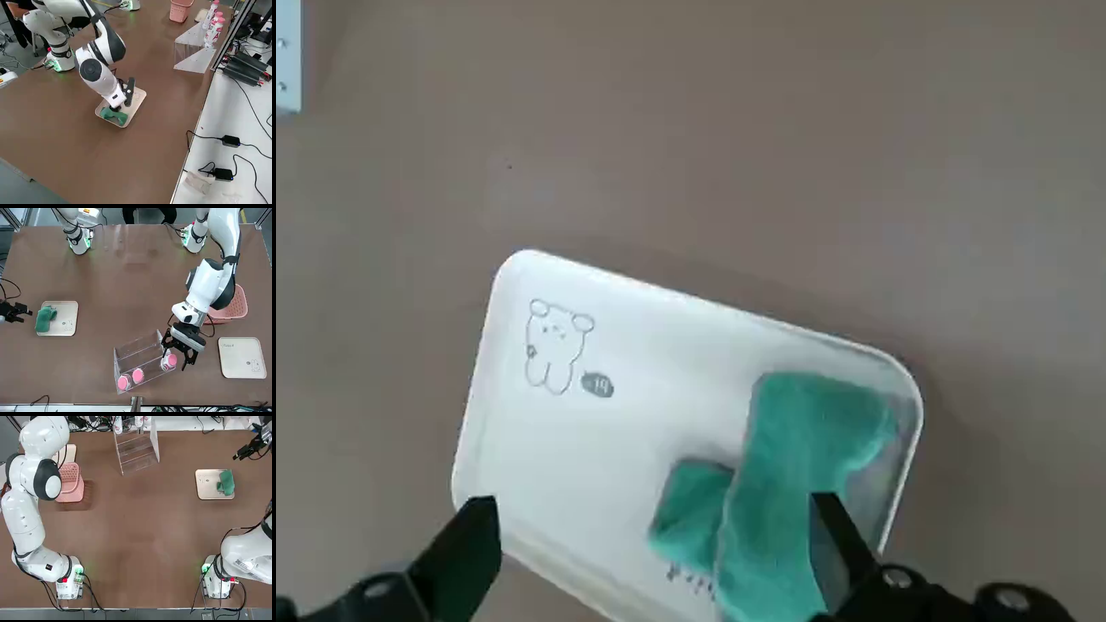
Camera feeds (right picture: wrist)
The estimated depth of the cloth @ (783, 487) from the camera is twenty-eight centimetres.
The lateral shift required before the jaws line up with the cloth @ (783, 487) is six centimetres to the right.
